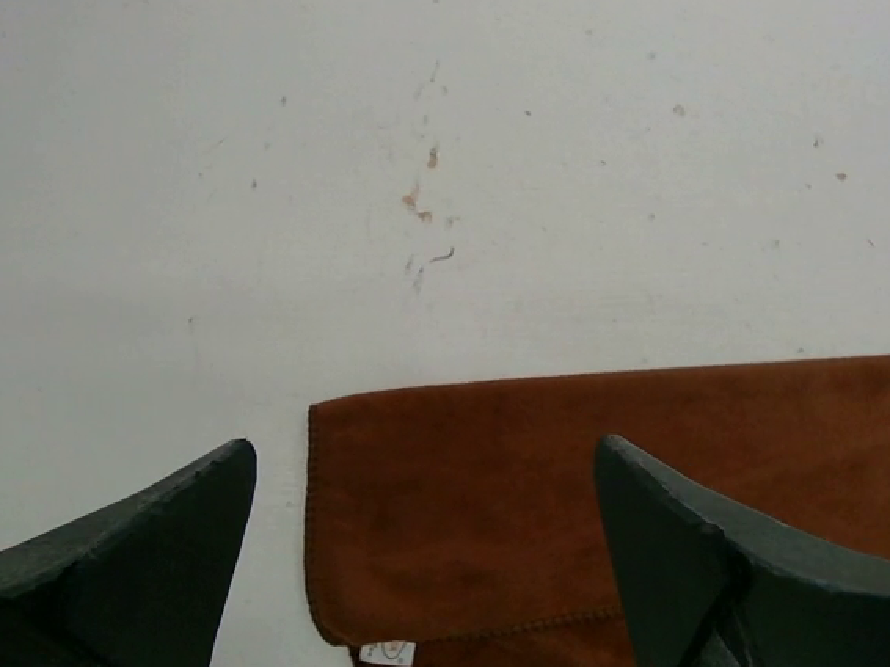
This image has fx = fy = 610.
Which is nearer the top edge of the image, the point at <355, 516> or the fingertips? the fingertips
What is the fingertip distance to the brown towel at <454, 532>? 6.3 in
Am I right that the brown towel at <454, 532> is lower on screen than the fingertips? yes
